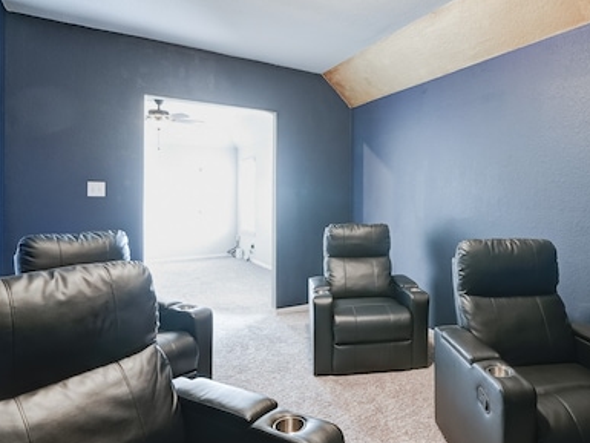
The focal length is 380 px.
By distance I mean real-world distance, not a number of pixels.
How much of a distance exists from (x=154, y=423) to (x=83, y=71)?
3.25 meters

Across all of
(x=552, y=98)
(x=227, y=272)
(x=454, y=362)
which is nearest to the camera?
(x=454, y=362)

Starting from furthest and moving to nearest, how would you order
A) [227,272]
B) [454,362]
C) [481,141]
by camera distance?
[227,272] → [481,141] → [454,362]

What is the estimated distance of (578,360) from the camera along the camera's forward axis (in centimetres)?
185

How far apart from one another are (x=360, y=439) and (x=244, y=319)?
2.33 meters

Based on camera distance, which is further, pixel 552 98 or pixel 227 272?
pixel 227 272

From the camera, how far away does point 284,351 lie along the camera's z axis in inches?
133

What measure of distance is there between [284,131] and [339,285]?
6.49 feet

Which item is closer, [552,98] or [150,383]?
[150,383]

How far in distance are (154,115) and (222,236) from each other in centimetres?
373

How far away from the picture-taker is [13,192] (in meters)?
3.52

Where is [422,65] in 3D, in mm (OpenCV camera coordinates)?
(1213, -1474, 3292)

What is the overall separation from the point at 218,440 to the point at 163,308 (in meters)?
1.47

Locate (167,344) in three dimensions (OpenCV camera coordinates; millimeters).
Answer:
(-676, 683, 2400)

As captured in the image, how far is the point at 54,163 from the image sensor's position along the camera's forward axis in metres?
3.60

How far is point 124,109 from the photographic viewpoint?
3.76m

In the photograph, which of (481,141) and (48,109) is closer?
(481,141)

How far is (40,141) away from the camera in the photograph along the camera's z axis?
3.54 m

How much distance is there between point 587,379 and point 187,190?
7.57 m

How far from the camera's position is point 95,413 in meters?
1.34

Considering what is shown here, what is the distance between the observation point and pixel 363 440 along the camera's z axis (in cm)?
210

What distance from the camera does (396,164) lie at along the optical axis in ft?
12.9

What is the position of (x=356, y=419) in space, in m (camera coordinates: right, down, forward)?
(0.40, 1.16, 2.31)
